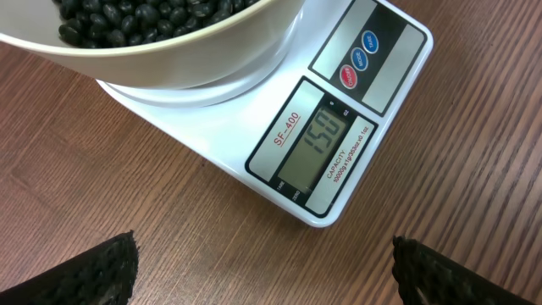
[request] Give the red button's coordinates in the camera frame, in cm, with axes x forward, y right, z down.
[reply] (17.1, 4.8, -4.8)
[request] Write the position of the display relative to the camera as x, y, z, in cm, using the axes x forward, y right, z down.
[reply] (16.3, 2.6, -0.3)
